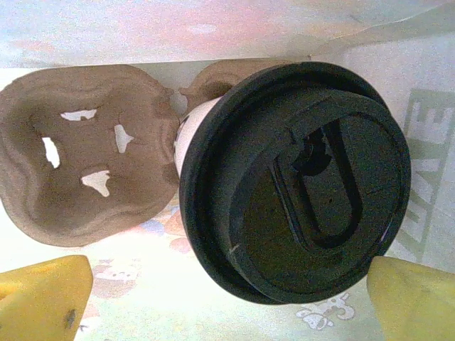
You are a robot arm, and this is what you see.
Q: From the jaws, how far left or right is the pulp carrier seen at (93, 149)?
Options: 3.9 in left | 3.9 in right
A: 3.9 in left
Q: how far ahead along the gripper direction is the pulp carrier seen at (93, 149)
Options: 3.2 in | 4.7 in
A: 4.7 in
